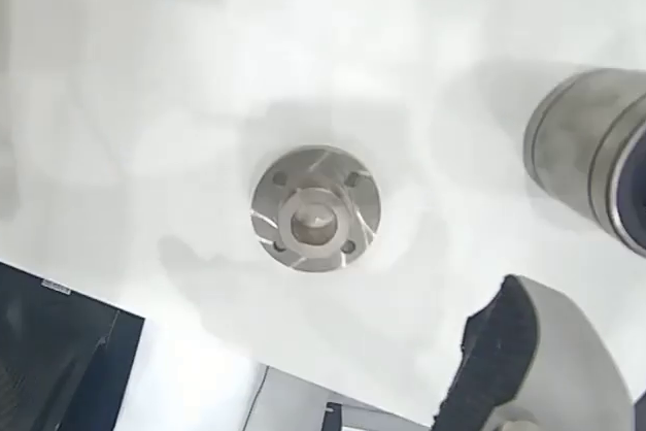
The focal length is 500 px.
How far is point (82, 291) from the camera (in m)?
0.26
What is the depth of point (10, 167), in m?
0.24
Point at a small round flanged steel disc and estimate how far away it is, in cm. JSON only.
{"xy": [318, 199], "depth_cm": 20.8}
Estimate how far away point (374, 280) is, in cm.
23.0
